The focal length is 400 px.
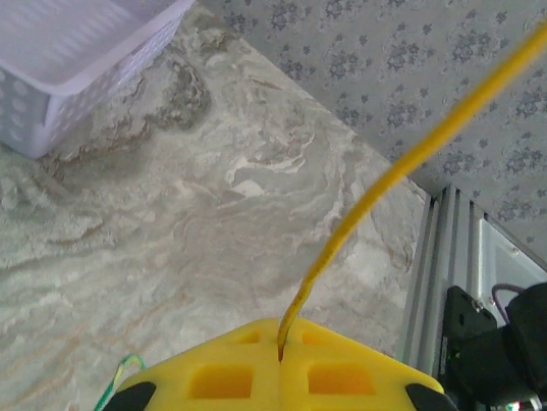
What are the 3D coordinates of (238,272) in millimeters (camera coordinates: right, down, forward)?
(-28, 55, 332)

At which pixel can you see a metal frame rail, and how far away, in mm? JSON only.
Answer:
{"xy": [442, 254], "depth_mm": 509}

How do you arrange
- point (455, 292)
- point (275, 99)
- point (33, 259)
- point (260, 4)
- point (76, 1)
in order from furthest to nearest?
point (260, 4) → point (275, 99) → point (455, 292) → point (76, 1) → point (33, 259)

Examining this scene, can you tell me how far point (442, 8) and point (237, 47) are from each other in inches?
10.64

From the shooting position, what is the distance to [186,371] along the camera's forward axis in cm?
6.9

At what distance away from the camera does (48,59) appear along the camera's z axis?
1.139ft

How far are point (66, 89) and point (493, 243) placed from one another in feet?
1.938

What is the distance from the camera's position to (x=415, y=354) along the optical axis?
0.380 m

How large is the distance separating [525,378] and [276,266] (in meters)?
0.227

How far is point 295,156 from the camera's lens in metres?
0.460

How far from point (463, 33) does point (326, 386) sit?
1.834 feet

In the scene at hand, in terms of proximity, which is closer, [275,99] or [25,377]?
[25,377]

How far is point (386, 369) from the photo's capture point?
0.068 m

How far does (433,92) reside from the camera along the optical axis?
0.565 metres

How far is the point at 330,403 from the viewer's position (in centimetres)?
6.0

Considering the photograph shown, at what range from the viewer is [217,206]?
1.178 ft

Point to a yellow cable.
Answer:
(401, 166)

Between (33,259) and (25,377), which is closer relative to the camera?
(25,377)

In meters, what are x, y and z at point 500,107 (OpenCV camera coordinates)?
(0.313, -0.135, 0.541)
